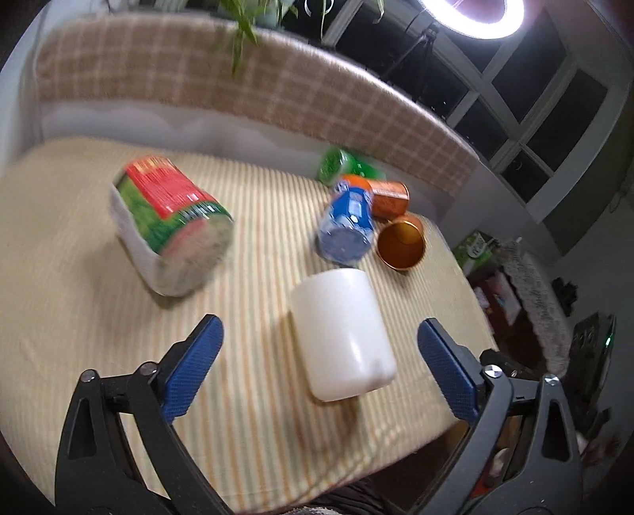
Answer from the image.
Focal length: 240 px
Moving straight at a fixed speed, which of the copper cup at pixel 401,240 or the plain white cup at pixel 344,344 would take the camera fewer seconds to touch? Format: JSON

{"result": "the plain white cup"}

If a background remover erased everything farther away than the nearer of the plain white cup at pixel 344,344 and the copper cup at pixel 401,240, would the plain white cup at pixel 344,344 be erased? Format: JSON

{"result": "no"}

